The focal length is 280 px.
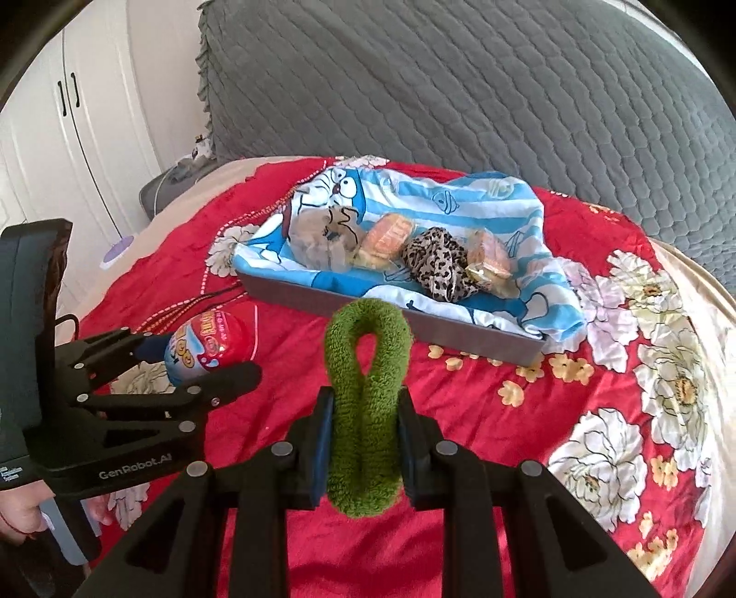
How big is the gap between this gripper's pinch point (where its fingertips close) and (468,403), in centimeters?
10.4

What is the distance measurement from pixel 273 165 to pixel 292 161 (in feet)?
0.145

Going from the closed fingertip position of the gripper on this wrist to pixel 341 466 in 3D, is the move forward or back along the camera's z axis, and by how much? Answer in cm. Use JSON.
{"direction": "back", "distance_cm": 3.4}

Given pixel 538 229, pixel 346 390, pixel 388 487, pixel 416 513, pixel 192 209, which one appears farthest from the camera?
pixel 192 209

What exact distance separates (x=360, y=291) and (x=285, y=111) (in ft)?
1.960

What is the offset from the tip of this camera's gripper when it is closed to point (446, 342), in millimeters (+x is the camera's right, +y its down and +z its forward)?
(65, -19, 98)

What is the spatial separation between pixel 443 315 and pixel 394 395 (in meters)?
0.117

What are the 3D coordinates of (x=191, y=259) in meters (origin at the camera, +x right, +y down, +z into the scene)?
(-0.240, -0.086, 0.329)

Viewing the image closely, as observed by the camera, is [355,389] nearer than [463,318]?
Yes

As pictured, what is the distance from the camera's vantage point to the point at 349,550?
13.7 cm

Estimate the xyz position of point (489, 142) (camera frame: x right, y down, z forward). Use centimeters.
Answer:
(24.7, -35.9, 44.4)

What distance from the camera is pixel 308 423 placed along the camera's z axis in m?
0.092

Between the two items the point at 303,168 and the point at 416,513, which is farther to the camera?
the point at 303,168

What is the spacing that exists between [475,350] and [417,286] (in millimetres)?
85

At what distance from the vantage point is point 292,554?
13.4cm

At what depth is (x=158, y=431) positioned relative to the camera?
0.273ft

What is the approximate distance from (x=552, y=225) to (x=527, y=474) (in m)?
0.386

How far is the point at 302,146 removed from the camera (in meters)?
0.580

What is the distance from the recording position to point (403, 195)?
366 mm

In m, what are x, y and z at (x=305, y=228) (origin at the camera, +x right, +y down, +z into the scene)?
(-0.068, -0.103, 0.299)

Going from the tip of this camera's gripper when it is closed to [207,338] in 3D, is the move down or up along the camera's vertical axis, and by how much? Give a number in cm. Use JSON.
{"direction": "up", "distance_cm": 2.7}

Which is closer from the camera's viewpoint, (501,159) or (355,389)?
(355,389)

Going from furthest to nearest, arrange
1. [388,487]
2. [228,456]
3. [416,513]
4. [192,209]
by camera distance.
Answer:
[192,209]
[228,456]
[416,513]
[388,487]

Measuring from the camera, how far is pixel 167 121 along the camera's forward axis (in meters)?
0.859

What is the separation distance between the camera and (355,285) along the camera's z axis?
0.230 metres

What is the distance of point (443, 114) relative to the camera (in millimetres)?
438

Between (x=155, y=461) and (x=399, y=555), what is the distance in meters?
0.148
